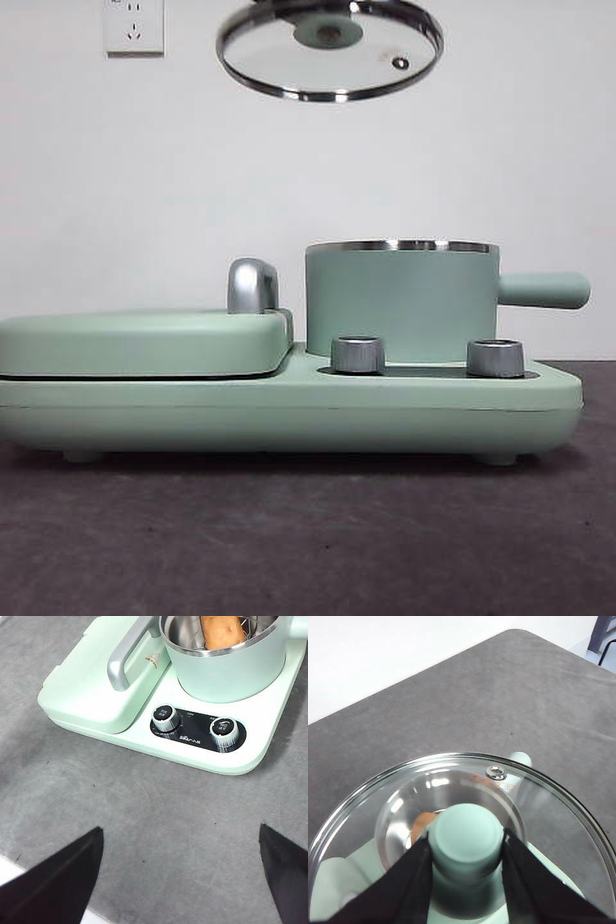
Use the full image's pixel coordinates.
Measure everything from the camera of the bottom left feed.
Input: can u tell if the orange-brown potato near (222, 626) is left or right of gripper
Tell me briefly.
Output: I'm going with right.
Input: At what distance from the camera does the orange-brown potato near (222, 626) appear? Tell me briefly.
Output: That's 35.8 cm.
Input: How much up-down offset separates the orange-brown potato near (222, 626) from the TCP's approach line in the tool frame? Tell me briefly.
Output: Should be 9.6 cm up.
